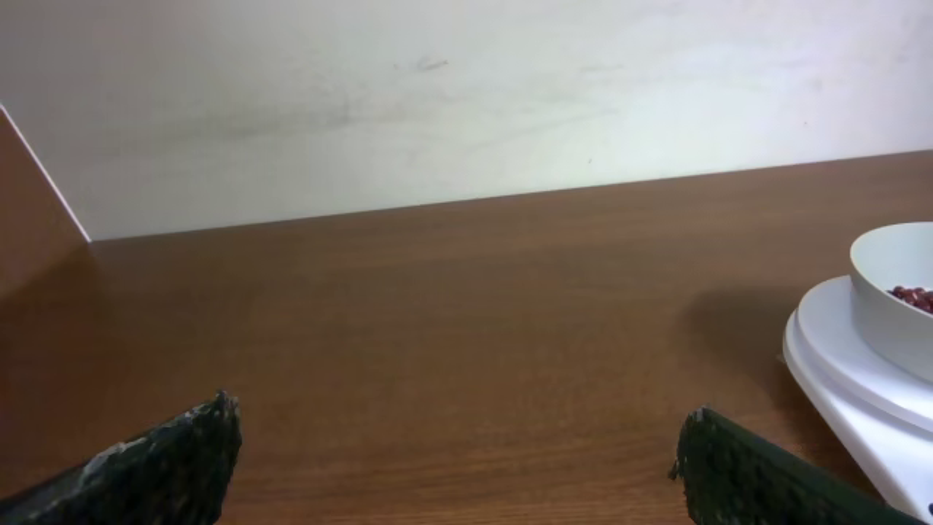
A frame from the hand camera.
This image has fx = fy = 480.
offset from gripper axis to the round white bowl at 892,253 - 26.8 cm right; 5.2 cm down
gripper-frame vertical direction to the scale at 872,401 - Down
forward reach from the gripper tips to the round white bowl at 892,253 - 19.8 cm
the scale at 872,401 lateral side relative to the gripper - Right
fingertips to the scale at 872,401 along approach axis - 12.1 cm
